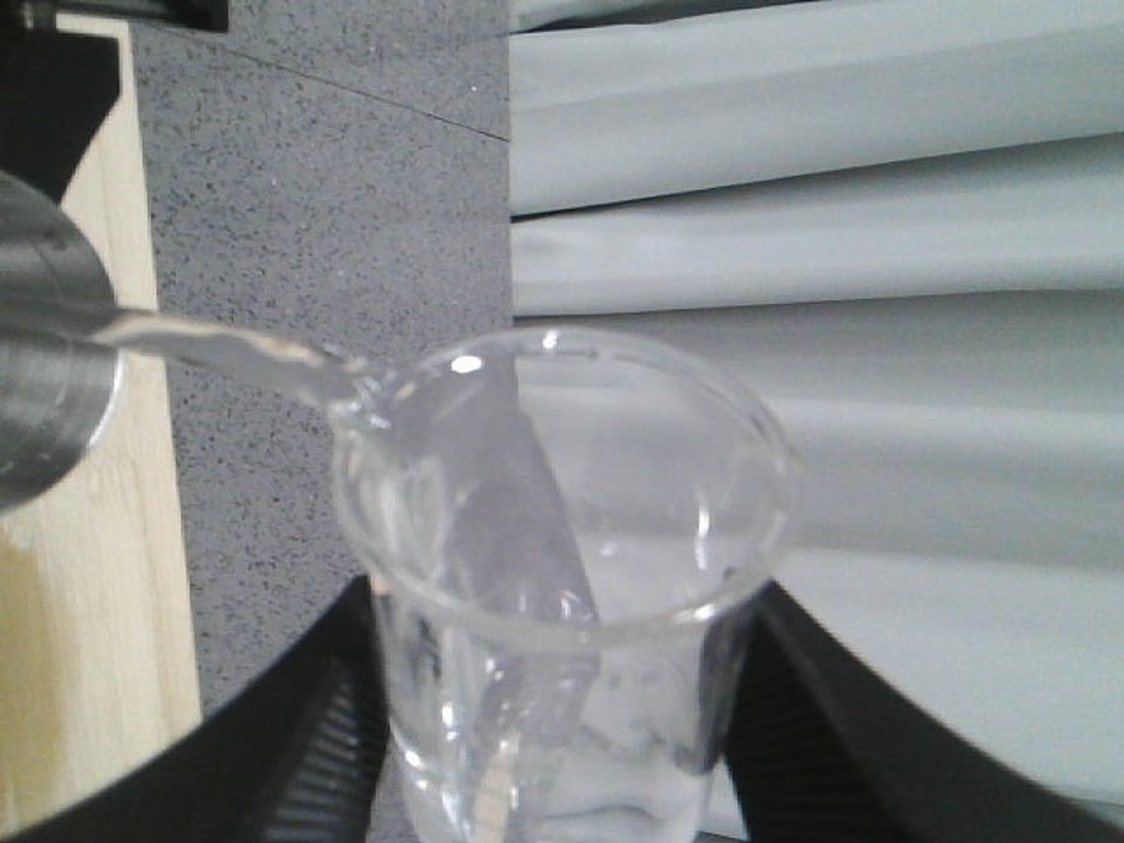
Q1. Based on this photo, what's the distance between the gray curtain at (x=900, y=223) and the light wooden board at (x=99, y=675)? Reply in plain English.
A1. Straight-line distance, the gray curtain at (x=900, y=223) to the light wooden board at (x=99, y=675): 46.3cm.

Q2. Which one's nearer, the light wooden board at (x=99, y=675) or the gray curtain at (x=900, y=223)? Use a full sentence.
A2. Checking the light wooden board at (x=99, y=675) against the gray curtain at (x=900, y=223), the one with less depth is the light wooden board.

